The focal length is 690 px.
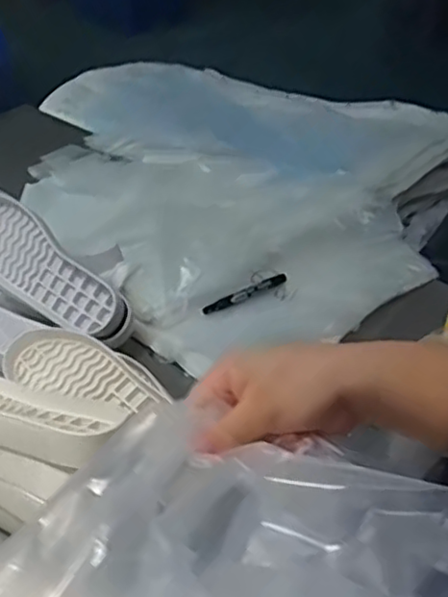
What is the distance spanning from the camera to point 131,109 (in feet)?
3.511

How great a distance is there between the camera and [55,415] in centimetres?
63.3

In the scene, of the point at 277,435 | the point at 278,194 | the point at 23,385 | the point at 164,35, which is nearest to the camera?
the point at 277,435

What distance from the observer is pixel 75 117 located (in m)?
1.125

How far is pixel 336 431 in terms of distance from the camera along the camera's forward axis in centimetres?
44.1

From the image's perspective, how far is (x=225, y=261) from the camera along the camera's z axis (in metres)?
0.829

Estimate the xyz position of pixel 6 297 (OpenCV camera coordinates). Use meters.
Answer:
(-0.276, -0.001, 0.860)

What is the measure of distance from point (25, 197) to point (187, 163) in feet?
0.806

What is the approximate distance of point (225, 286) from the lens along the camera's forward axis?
32.41 inches

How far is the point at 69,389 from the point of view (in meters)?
0.697

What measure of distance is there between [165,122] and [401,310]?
44.8 cm

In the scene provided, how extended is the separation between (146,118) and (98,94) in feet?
0.485

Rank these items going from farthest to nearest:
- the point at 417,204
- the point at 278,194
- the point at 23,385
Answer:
1. the point at 417,204
2. the point at 278,194
3. the point at 23,385

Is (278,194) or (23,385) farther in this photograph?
(278,194)

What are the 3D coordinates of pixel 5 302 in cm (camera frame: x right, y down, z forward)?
(-27.8, 0.5, 86.5)

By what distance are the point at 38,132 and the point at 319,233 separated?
51.4 centimetres

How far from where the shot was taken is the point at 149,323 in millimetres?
824

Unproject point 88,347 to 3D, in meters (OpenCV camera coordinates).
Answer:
(-0.142, 0.052, 0.715)

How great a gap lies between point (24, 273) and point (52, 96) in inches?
19.93

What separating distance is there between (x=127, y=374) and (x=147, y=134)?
47.2 centimetres

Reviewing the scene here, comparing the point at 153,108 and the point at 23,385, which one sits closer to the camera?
the point at 23,385

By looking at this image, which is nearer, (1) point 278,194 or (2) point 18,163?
(1) point 278,194

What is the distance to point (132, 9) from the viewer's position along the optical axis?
1.892m
